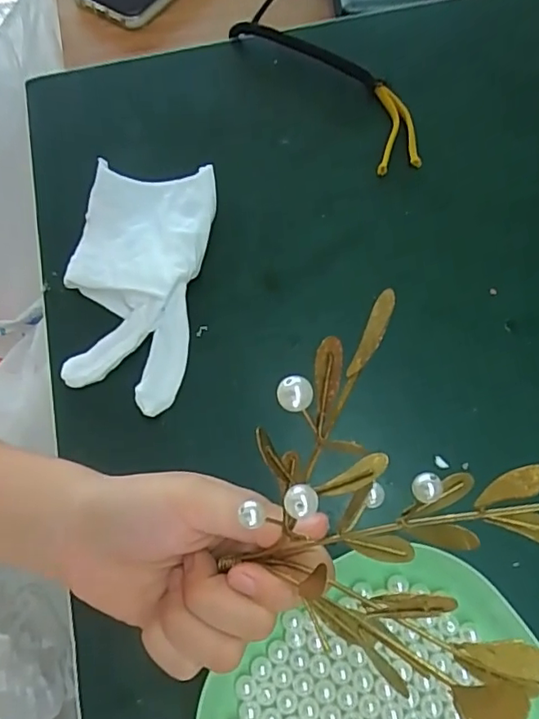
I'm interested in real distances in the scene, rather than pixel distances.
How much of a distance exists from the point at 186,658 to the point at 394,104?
35.7 centimetres

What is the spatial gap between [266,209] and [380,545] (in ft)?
0.78

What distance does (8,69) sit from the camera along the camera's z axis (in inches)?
19.98

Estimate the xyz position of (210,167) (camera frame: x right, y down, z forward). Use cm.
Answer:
(-3.9, -12.5, 35.8)

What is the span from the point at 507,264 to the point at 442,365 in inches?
3.19

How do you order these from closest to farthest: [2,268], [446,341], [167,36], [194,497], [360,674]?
[194,497] < [360,674] < [446,341] < [167,36] < [2,268]

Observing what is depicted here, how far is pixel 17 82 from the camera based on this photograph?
508mm

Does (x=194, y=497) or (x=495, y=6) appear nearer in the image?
(x=194, y=497)

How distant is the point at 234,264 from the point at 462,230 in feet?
0.46

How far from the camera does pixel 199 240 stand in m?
0.33

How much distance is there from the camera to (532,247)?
0.34 meters

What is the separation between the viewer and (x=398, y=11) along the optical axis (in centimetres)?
43.3

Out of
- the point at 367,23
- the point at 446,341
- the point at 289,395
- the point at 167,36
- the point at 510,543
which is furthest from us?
the point at 167,36

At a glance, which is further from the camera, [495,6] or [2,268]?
[2,268]

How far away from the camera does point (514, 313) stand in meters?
0.32

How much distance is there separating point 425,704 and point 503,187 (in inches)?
11.66

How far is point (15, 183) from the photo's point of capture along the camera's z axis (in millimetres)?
485

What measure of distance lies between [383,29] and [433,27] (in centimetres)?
3.9

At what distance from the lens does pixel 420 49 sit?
0.42 m

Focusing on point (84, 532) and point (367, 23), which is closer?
point (84, 532)

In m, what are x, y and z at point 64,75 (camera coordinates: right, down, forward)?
(-0.153, -0.212, 0.412)

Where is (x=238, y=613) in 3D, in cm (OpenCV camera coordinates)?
(-1.2, 9.5, 20.6)

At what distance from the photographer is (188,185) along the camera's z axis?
351mm
